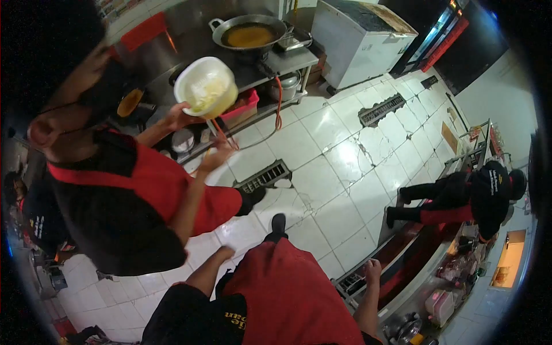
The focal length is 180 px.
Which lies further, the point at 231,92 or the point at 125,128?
the point at 125,128

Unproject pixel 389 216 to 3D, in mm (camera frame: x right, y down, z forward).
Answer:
(1221, 448, 1512)

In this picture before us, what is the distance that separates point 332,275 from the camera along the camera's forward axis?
138.9 cm

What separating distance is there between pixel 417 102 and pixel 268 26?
97.72 inches

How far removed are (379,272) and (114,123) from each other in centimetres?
173.8

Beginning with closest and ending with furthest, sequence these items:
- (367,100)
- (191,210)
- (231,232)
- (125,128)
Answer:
(191,210), (125,128), (231,232), (367,100)

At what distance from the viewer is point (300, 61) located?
117.9 centimetres

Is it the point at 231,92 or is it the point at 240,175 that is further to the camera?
the point at 240,175

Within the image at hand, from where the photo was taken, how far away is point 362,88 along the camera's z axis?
71.53 inches

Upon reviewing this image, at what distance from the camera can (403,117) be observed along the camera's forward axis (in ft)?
5.922

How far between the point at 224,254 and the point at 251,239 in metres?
0.812

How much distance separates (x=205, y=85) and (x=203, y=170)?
1.135 ft

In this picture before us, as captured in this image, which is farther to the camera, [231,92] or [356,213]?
[356,213]

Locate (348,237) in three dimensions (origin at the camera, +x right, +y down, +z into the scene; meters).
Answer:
(0.702, 0.591, 1.454)

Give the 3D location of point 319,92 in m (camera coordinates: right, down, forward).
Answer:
(0.511, -0.889, 1.754)

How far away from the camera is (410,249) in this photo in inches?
41.33

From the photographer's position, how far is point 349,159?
162.8 cm

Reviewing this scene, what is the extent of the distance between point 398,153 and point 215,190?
1963 mm

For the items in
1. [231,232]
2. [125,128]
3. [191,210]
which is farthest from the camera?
[231,232]

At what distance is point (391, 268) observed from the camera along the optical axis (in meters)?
0.956

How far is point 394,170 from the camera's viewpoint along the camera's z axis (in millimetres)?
1623

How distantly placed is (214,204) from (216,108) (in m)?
0.385

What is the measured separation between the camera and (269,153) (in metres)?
1.596
